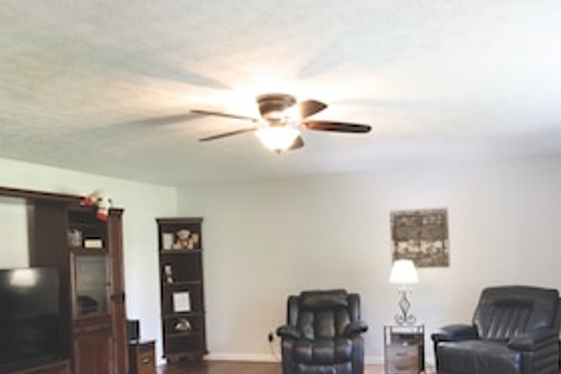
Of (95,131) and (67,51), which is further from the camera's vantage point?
(95,131)

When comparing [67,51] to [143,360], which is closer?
[67,51]

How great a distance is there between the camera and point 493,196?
5708mm

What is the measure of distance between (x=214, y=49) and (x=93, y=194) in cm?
368

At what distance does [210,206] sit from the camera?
7.34m

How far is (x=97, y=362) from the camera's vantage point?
539 centimetres

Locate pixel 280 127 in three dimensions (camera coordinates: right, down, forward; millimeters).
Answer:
(32, -349, 3362)

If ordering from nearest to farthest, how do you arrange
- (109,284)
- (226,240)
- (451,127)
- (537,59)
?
(537,59) < (451,127) < (109,284) < (226,240)

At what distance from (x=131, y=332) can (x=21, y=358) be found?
4.43 feet

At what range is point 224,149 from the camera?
5.07m

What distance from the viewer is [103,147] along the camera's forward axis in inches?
197

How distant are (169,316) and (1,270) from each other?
240 centimetres

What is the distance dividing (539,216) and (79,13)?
498 centimetres

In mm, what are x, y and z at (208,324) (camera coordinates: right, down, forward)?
(-970, 1983, 7182)

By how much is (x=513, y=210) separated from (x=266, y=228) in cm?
321

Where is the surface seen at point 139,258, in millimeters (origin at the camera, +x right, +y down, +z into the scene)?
(-1766, 994, 6937)

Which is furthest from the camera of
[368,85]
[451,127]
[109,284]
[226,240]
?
[226,240]

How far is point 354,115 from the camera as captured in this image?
3934 mm

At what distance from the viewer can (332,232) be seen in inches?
258

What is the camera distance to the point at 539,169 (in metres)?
5.54

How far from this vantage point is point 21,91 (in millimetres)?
3491

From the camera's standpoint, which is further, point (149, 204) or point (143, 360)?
point (149, 204)

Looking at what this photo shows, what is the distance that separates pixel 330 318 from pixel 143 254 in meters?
2.78
